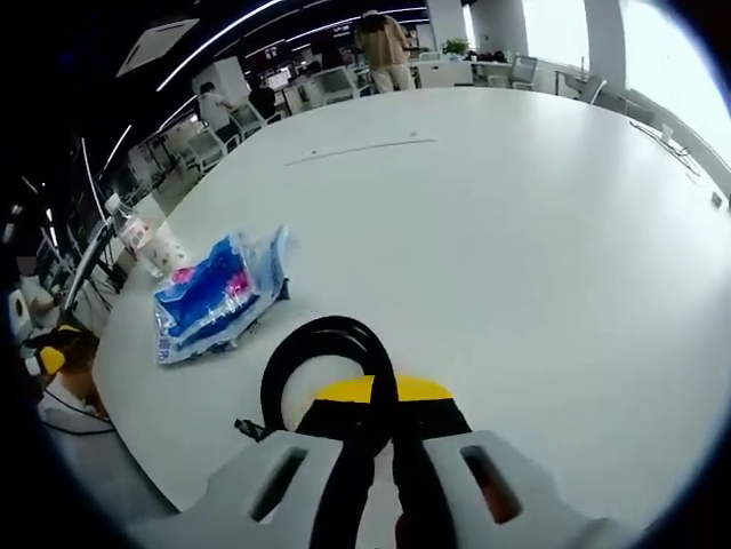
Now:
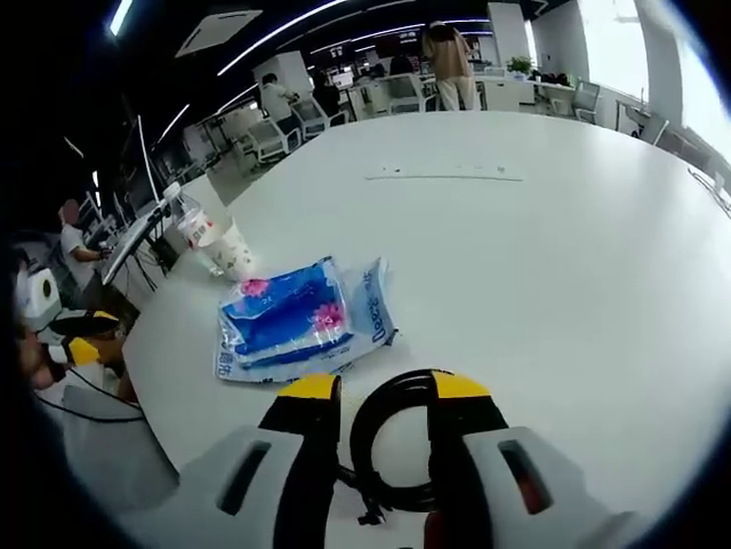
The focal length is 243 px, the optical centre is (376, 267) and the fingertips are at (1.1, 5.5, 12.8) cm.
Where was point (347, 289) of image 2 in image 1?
[256, 257]
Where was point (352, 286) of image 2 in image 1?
[260, 253]
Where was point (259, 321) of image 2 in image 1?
[185, 301]
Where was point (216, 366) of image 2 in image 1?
[157, 354]
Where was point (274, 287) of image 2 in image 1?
[198, 270]
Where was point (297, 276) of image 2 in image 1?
[212, 253]
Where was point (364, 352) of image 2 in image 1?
[265, 308]
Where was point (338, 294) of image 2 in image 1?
[242, 260]
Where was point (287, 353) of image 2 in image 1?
[207, 325]
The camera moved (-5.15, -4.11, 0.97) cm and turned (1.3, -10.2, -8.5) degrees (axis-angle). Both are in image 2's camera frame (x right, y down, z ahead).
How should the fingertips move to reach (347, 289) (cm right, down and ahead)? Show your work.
In image 1: (256, 257)
Lens distortion: too large to triangulate
Depth by eye: about 24.4 cm
Right of the camera = (x - centre x) * depth / focal length = (347 - 376) * 24.4 / 243 = -2.9 cm
Down from the camera = (y - centre y) * depth / focal length = (289 - 267) * 24.4 / 243 = 2.2 cm
From the fingertips = (right, down, depth) - fingertips = (-2.9, 2.2, 24.4) - (1.1, 5.5, 12.8) = (-4.0, -3.3, 11.6) cm
Between the fingers? no
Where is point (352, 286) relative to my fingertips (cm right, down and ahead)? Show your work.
In image 1: (260, 253)
Lens distortion: too large to triangulate
Depth by eye: about 24.6 cm
Right of the camera = (x - centre x) * depth / focal length = (352 - 376) * 24.6 / 243 = -2.4 cm
Down from the camera = (y - centre y) * depth / focal length = (286 - 267) * 24.6 / 243 = 1.9 cm
From the fingertips = (right, down, depth) - fingertips = (-2.4, 1.9, 24.6) - (1.1, 5.5, 12.8) = (-3.5, -3.6, 11.8) cm
Between the fingers? no
